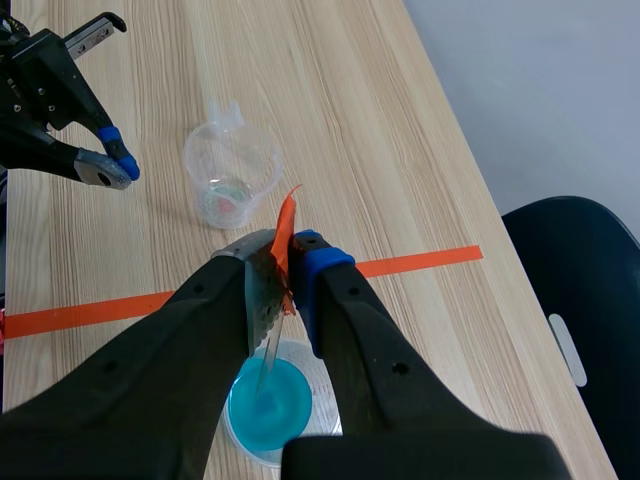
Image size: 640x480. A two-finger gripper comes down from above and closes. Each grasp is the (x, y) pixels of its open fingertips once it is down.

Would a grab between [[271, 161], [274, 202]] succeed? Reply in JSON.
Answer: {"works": false, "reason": "finger_hits_object"}

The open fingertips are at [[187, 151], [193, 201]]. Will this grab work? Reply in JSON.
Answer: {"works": false, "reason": "finger_hits_object"}

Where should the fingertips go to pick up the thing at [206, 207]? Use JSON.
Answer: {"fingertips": [[249, 174], [295, 188]]}

